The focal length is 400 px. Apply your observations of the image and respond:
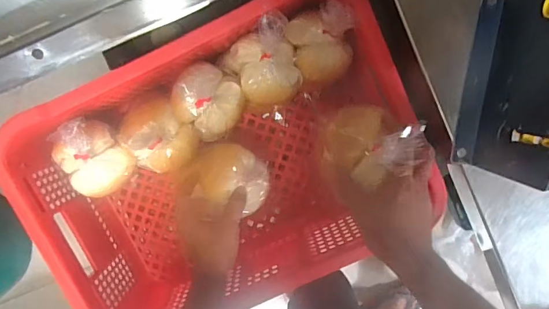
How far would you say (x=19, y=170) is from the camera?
53.7 centimetres

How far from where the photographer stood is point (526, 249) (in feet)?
1.779

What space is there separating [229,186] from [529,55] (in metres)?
0.395

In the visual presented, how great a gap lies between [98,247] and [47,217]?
0.103 meters

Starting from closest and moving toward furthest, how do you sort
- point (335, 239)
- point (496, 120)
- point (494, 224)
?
point (496, 120), point (494, 224), point (335, 239)

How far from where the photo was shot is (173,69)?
0.567 meters

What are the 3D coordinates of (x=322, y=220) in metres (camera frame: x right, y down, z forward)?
(0.084, 0.116, 0.714)

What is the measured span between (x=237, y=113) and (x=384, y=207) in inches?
9.69

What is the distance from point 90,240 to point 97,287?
0.072m

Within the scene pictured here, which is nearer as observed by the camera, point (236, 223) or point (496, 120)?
point (496, 120)

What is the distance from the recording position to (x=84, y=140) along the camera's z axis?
53.5cm

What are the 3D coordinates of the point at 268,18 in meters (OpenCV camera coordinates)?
(-0.007, -0.165, 0.492)

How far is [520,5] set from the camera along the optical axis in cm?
45.5

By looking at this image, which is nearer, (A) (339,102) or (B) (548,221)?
(B) (548,221)

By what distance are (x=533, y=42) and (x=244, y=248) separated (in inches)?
20.48

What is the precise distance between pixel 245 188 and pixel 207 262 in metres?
0.121

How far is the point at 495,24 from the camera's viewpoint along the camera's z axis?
500 mm

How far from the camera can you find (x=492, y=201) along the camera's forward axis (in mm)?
527

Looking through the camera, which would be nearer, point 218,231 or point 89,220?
point 218,231

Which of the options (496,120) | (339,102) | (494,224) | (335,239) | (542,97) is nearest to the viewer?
(542,97)

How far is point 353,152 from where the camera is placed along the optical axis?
0.464 m

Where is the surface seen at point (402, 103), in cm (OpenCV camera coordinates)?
(16.4, -6.5, 51.9)

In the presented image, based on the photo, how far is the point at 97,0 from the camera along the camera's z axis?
466mm
